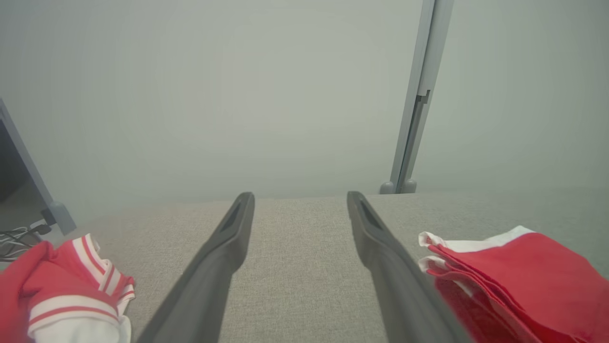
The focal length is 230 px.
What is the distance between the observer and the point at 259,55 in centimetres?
52.3

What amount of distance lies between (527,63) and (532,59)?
0.013m

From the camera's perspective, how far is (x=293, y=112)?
590 millimetres

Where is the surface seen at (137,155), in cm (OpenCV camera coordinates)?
(-43.0, -7.5, 59.4)

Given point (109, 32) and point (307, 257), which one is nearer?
point (307, 257)

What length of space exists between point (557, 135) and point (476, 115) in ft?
1.032

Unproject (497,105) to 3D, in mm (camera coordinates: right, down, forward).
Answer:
(538, -220, 629)

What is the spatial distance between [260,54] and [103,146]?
45.7 centimetres

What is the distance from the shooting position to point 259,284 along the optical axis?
23.6 centimetres

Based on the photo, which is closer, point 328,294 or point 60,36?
point 328,294

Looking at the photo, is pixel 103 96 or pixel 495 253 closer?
pixel 495 253

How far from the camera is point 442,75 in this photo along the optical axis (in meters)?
0.587

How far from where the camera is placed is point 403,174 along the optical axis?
28.57 inches

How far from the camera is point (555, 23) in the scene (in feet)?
1.761

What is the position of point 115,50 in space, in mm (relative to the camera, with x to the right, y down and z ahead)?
(-406, -287, 482)

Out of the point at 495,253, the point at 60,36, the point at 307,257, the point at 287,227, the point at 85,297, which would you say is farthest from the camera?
the point at 60,36

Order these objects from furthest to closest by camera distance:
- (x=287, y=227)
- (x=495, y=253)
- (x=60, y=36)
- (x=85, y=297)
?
(x=60, y=36) > (x=287, y=227) > (x=495, y=253) > (x=85, y=297)

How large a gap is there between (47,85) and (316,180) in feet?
2.232

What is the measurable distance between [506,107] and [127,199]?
1100 mm

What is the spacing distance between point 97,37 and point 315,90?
48.3cm

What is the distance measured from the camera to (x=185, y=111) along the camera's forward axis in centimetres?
56.0

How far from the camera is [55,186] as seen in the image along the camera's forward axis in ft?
1.989

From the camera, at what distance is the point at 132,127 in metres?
0.561
